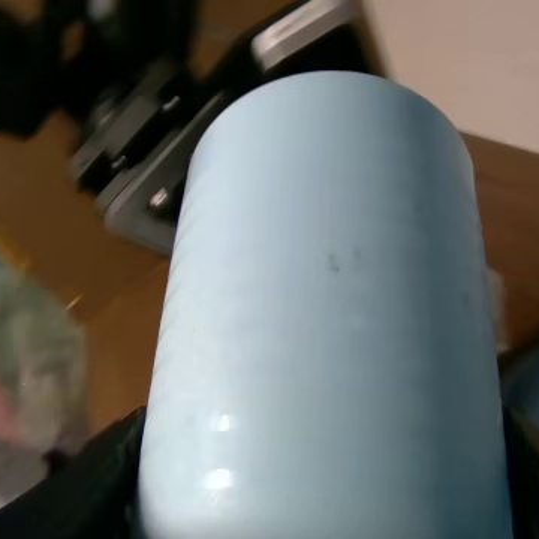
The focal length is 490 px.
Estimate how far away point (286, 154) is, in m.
0.085
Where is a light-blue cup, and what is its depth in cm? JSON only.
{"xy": [324, 433], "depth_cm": 6.5}
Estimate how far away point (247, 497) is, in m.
0.062
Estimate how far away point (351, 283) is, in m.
0.074
